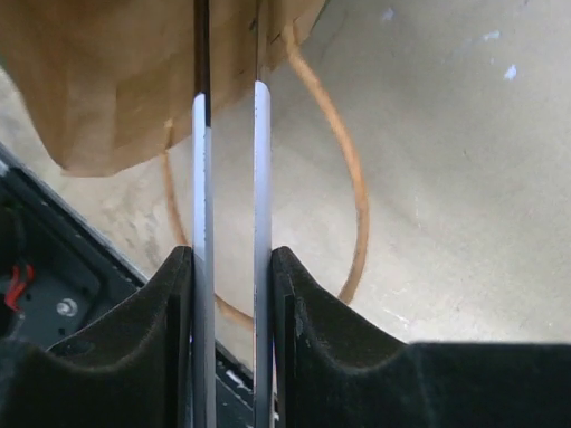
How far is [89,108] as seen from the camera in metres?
0.193

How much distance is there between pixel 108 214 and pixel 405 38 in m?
0.228

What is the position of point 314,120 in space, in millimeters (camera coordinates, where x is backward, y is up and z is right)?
(-289, 56, 16)

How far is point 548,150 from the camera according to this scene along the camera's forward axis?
25.4 cm

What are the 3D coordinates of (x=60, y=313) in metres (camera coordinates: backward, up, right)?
(-0.346, -0.074, -0.168)

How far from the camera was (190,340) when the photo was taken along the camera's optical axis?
0.119 m

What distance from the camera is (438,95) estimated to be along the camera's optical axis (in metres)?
0.267

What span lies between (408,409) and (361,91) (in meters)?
0.258

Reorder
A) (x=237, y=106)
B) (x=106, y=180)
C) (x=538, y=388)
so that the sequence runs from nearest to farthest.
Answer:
(x=538, y=388) → (x=237, y=106) → (x=106, y=180)

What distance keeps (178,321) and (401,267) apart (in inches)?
8.07

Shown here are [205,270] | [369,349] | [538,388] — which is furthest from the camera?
[205,270]

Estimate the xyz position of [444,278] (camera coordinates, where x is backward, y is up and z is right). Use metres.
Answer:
(-0.274, -0.035, 0.086)

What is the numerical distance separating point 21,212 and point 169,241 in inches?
4.98

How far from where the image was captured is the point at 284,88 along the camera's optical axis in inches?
11.53

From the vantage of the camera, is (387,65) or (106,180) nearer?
(387,65)

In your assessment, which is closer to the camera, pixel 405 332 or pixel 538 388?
pixel 538 388

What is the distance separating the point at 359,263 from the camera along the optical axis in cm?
28.5

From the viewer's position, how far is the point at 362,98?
280mm

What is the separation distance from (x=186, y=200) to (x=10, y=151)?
0.547ft

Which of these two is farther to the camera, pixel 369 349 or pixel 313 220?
pixel 313 220

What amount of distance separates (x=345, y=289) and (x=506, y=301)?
0.277 feet

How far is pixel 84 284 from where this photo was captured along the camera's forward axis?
1.106 ft

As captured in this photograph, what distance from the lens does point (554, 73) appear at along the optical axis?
25.0cm
